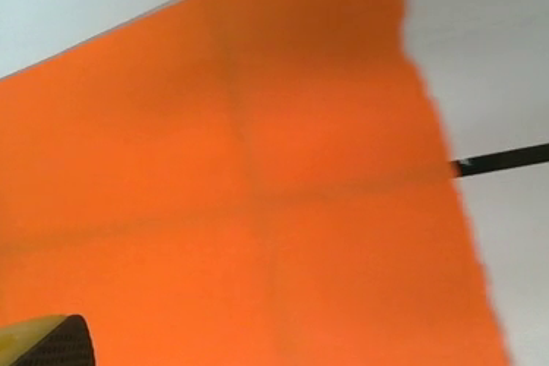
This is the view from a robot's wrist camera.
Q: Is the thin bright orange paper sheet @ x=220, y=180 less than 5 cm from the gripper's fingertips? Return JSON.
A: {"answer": false}
